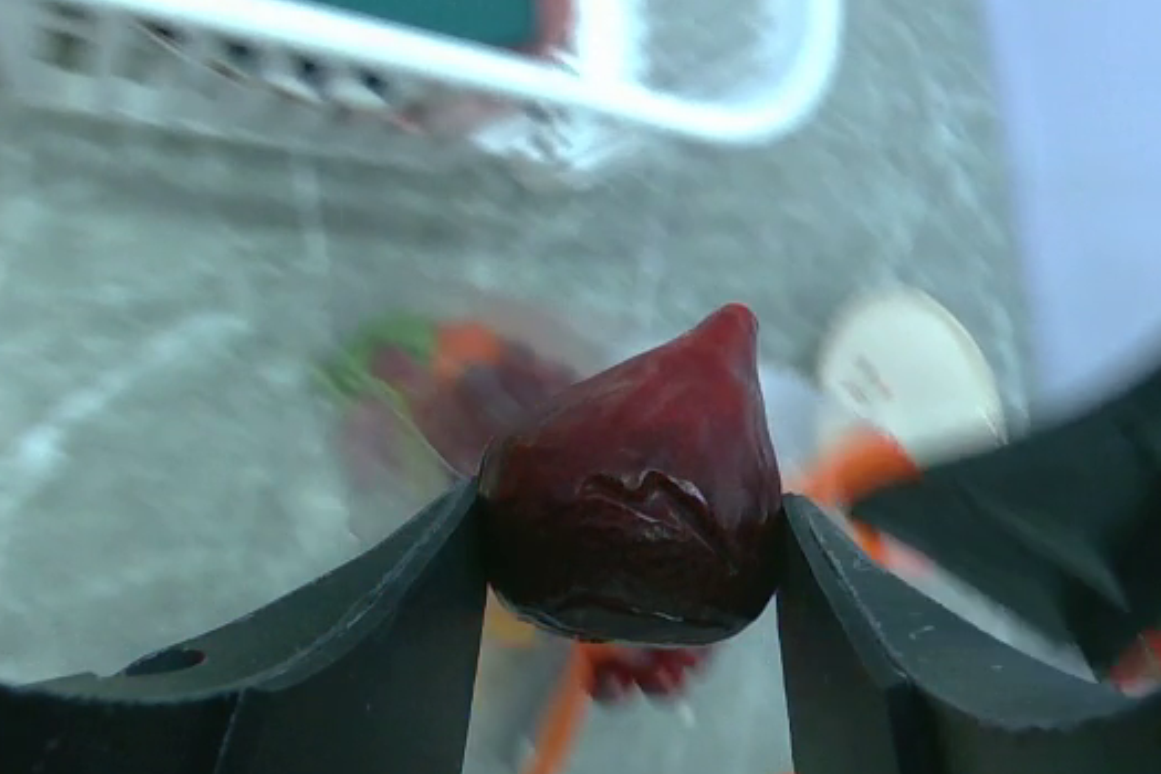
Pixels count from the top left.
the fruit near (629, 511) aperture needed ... 4.5 centimetres
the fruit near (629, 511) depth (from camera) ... 12.3 centimetres
